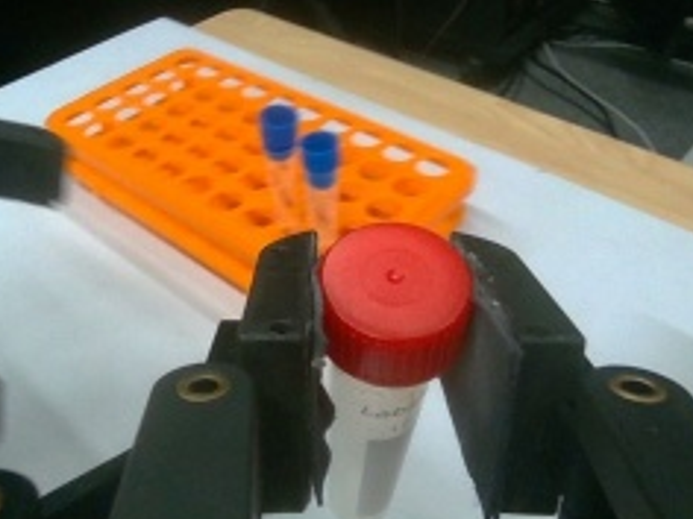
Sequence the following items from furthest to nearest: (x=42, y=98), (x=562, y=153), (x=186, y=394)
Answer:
(x=42, y=98)
(x=562, y=153)
(x=186, y=394)

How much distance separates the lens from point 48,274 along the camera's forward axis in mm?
356

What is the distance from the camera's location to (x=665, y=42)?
5.013ft

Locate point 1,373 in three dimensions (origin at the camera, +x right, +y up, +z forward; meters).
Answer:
(-0.171, -0.057, 0.306)

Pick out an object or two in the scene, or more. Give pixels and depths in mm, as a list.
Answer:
- orange rack (198,159): 353 mm

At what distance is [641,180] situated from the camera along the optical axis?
1.463 ft

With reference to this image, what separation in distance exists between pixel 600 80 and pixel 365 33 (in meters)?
0.659

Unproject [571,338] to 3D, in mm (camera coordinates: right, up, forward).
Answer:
(25, -9, 73)

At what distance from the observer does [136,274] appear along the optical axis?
14.00 inches

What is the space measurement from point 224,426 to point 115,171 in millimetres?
323

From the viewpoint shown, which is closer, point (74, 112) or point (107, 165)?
point (107, 165)

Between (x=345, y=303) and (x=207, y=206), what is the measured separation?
254 mm

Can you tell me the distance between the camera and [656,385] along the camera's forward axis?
0.071m

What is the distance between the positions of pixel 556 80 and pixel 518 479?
1.845 m

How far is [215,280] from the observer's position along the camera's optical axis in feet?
1.153

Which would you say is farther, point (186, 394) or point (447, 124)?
point (447, 124)

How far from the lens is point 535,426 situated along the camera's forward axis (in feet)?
0.248

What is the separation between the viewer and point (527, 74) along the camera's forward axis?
1.791 m
